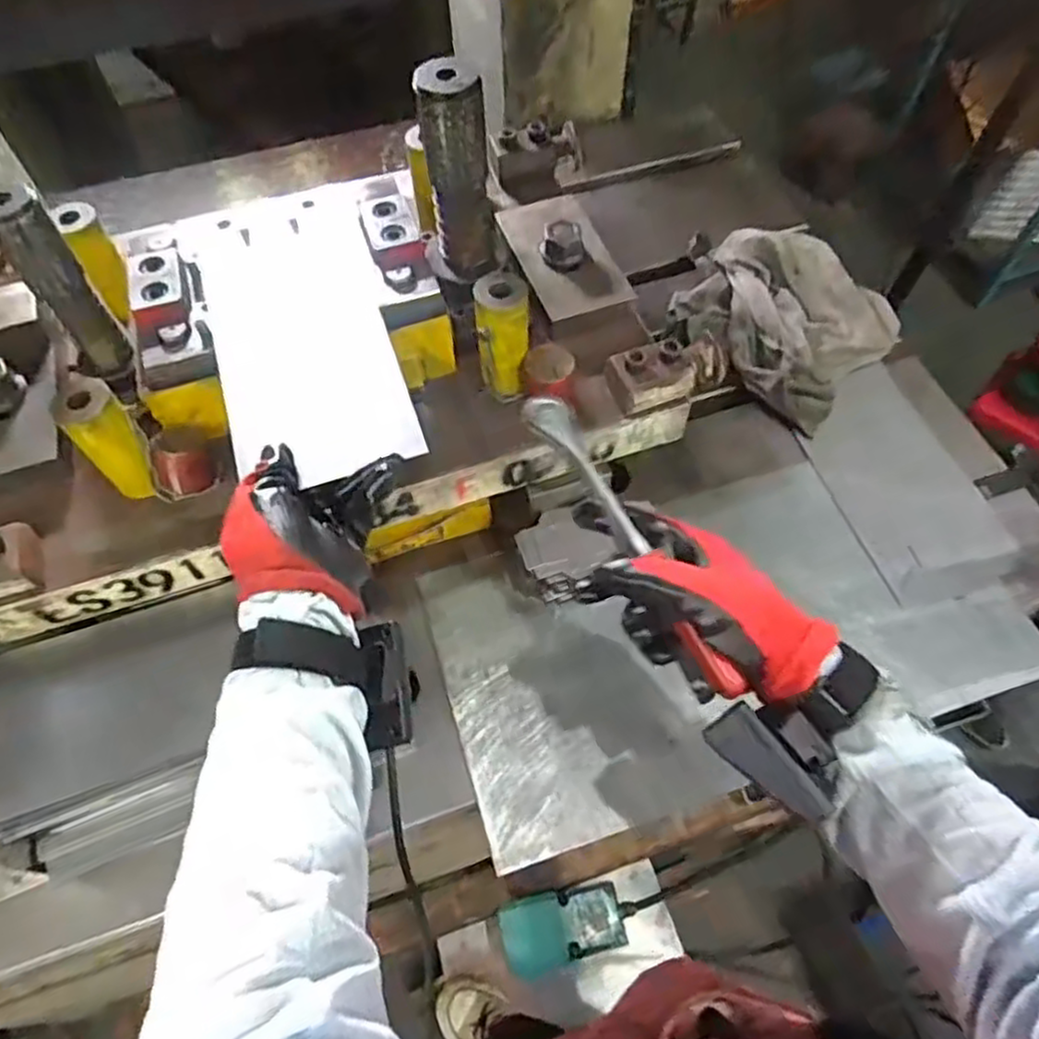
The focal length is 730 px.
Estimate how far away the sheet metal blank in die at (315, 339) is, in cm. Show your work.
Edges: (256, 222), (330, 481)
Physical span ≈ 19.6 cm
Span in the image = √((330 - 256)² + (481 - 222)²) = 269 px
Distance from the camera = focal length × physical span / span in the image = 730 × 19.6 / 269 = 53.2 cm
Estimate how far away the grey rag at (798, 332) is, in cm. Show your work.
Edges: (706, 251), (853, 372)
Physical span ≈ 20.2 cm
Span in the image = √((853 - 706)² + (372 - 251)²) = 190 px
Distance from the camera = focal length × physical span / span in the image = 730 × 20.2 / 190 = 77.6 cm
